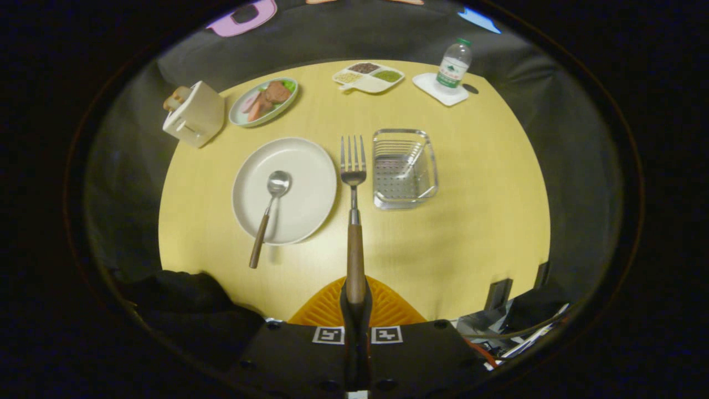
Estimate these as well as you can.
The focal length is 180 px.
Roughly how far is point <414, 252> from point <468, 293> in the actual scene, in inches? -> 6.2 inches
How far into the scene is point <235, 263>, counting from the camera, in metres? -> 0.285 metres
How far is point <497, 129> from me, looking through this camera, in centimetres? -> 33.1 centimetres
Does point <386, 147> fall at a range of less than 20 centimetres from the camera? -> nope
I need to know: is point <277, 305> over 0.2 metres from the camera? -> yep
